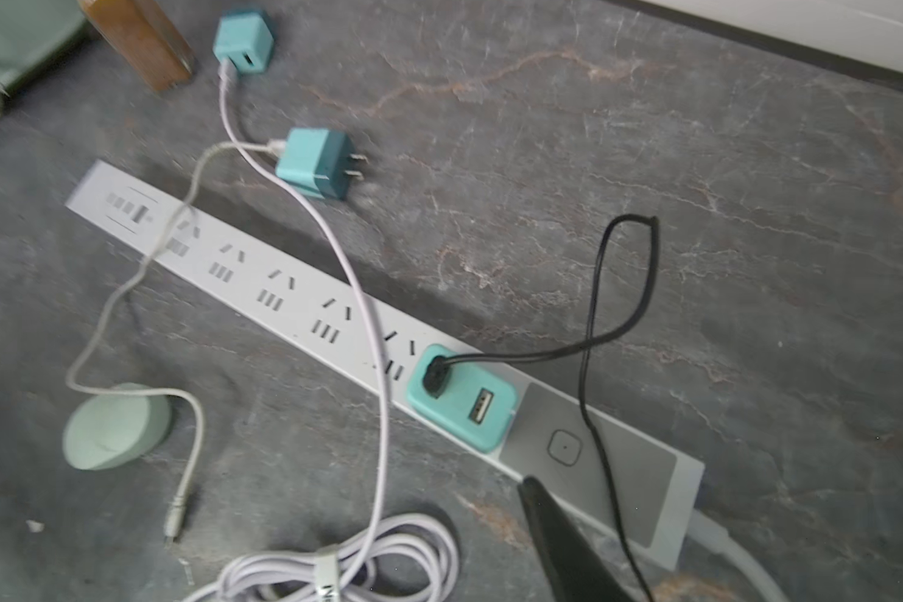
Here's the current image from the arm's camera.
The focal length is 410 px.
Input: For a viewer looking at a mirror reflection of this photo, which item sits on the left-hand side, the plugged-in charger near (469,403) or the power strip?
(A) the plugged-in charger (B) the power strip
Output: (A)
Input: Which is nearer to bumping into the top border of the picture: the power strip or the plugged-in charger?
(A) the plugged-in charger (B) the power strip
Output: (B)
Input: If the column index for the plug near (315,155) were accidentally copied from the plugged-in charger, would it be too small or too large, with columns numbered left to right?
(A) too large (B) too small
Output: (A)
Input: To put the plug at the image centre by turning the camera, should the camera turn left or right?
(A) left (B) right
Output: (A)
Input: If x were measured rightward from the left edge, which of the power strip and the image centre would have the higher x, the object or the centre?
(A) the object (B) the centre
Output: (B)
